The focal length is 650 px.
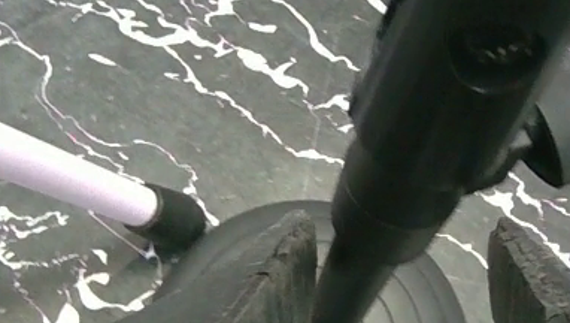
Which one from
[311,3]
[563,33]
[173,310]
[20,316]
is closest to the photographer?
[563,33]

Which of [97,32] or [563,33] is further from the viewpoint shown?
[97,32]

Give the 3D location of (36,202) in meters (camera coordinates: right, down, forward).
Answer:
(-0.086, 0.014, 0.249)

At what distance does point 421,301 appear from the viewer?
0.233 metres

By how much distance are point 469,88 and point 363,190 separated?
0.112ft

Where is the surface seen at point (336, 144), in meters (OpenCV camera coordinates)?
(0.023, -0.007, 0.273)

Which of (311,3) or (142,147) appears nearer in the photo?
(142,147)

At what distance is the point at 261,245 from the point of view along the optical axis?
0.122 meters

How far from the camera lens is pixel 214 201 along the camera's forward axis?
0.839 feet

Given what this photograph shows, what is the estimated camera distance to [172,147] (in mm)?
266

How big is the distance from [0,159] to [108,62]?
0.111 m

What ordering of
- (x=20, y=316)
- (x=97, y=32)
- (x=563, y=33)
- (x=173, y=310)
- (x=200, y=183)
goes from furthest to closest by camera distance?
(x=97, y=32)
(x=200, y=183)
(x=20, y=316)
(x=173, y=310)
(x=563, y=33)

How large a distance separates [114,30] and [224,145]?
0.237 ft

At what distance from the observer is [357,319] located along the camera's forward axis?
166 millimetres

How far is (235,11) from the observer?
0.303 m

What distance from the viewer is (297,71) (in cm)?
29.0

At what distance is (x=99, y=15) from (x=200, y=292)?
220 millimetres

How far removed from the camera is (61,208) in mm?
249

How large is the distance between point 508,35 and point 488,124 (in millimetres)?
15

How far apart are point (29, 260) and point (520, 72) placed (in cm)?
20.4

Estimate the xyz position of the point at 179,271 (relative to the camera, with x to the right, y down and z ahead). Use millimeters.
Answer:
(-35, 38, 234)

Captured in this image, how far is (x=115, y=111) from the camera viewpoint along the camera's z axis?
271mm

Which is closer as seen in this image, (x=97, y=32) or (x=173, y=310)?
(x=173, y=310)
